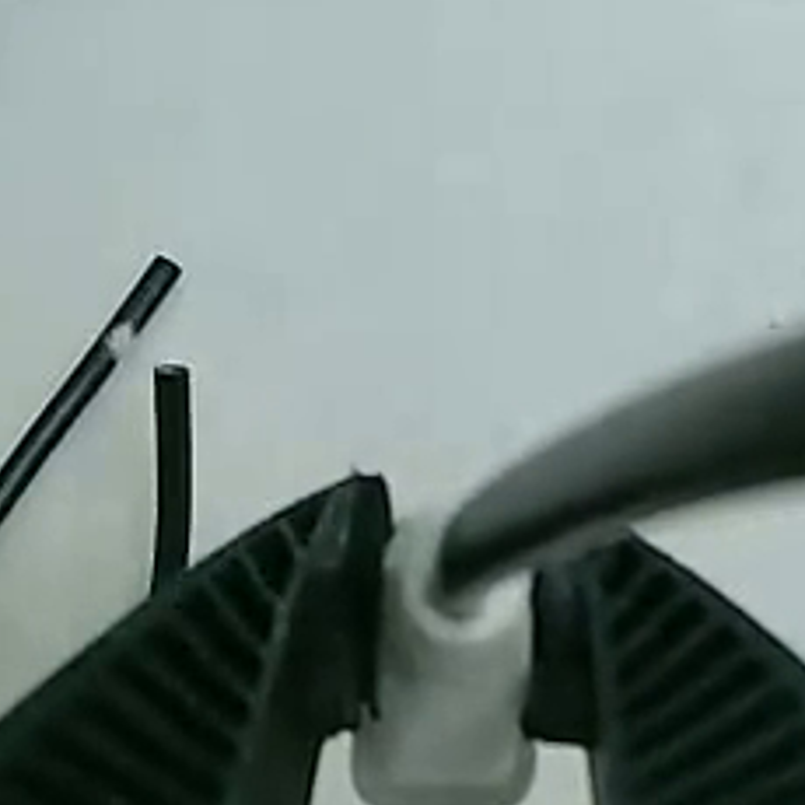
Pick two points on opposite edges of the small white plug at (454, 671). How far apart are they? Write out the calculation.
Actual size ≈ 1.2 cm
Edges: (379, 659), (530, 685)
Size in pixels = √((530 − 379)² + (685 − 659)²) = 153 px
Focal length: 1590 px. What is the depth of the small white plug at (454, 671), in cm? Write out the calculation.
Depth = focal length × actual size ÷ size in pixels = 1590 × 1.2 ÷ 153 = 12.5 cm
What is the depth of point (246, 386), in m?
0.264
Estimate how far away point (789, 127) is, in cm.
26.4
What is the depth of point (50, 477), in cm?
26.5
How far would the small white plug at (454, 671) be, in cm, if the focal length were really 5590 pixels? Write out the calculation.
Depth = focal length × actual size ÷ size in pixels = 5590 × 1.2 ÷ 153 = 43.8 cm
